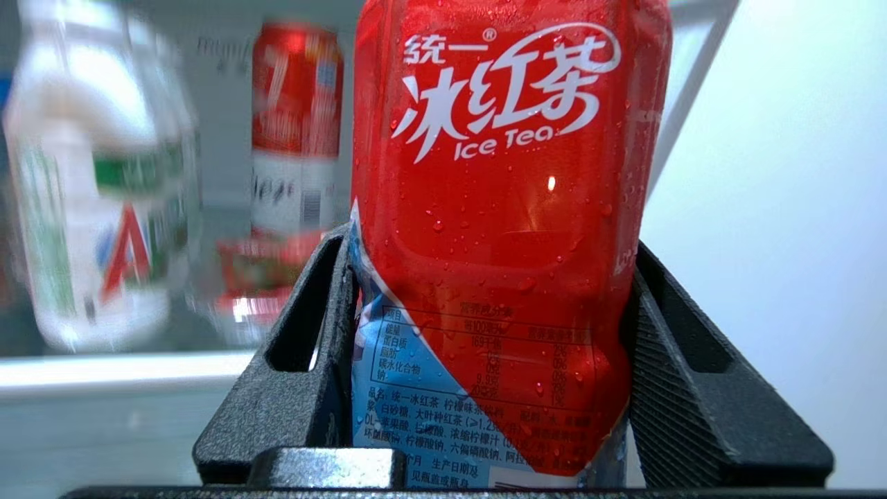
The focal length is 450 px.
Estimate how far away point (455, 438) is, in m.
0.075
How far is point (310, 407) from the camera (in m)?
0.066
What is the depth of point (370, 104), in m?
0.077
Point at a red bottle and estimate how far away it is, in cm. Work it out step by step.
Pixel: (509, 87)
Edges: (354, 241), (637, 244)
Size in the image = √((637 - 354)² + (244 - 241)²) = 283 px
True size ≈ 5.0 cm
Depth = focal length · true size / size in the image = 450 · 5.0 / 283 = 8.0 cm
